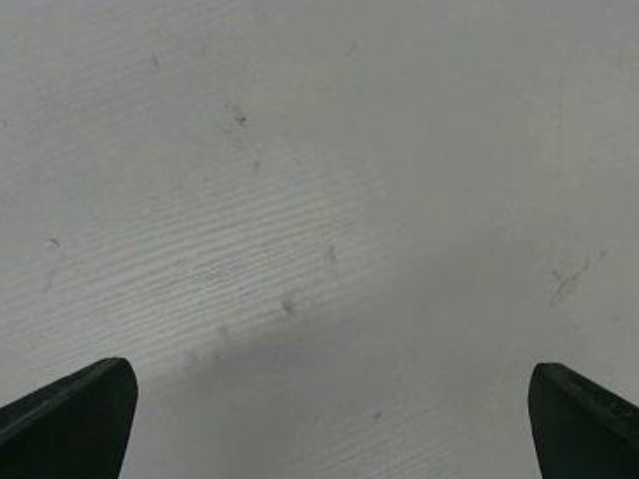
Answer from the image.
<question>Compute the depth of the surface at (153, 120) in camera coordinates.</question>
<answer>That's 0.306 m.</answer>
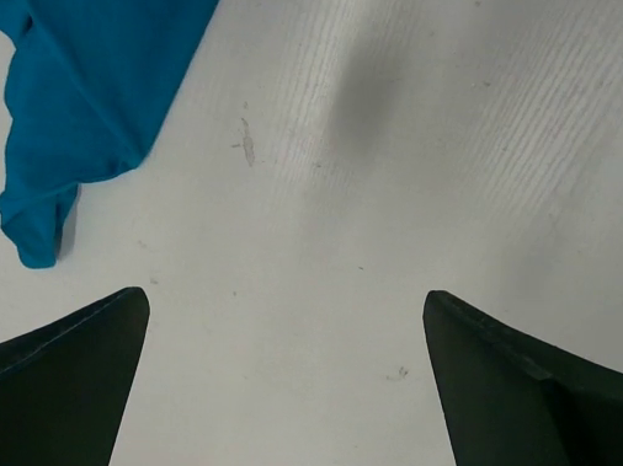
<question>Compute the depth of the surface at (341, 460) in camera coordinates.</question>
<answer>That's 0.383 m.</answer>
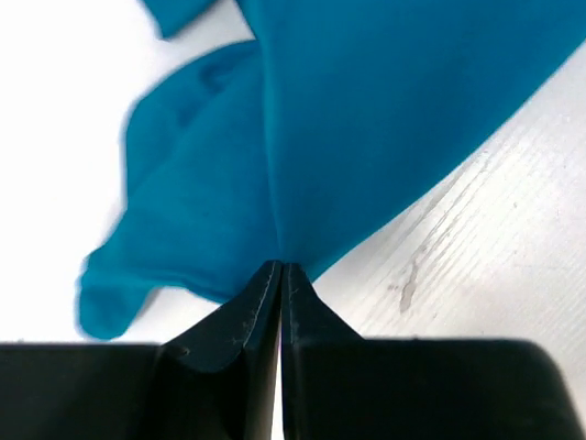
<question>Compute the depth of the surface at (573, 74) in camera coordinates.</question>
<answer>That's 0.182 m.</answer>
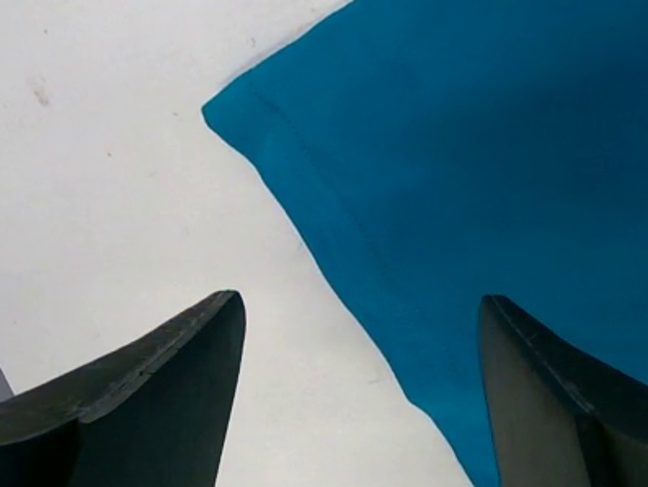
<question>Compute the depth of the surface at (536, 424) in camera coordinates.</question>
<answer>That's 0.096 m.</answer>
